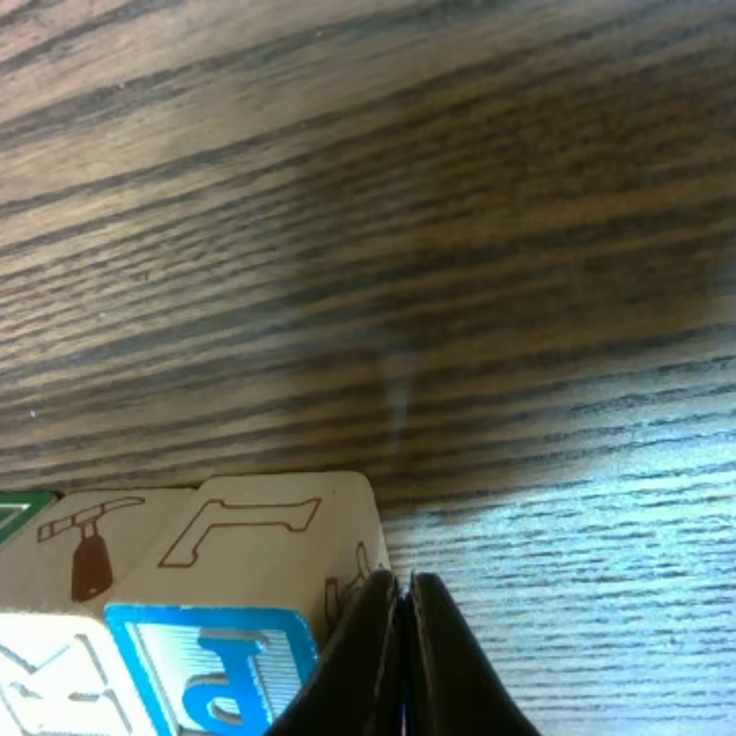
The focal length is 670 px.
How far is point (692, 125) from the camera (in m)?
0.077
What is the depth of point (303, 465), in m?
0.108
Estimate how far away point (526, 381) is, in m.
0.094
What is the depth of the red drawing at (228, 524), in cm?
10.0
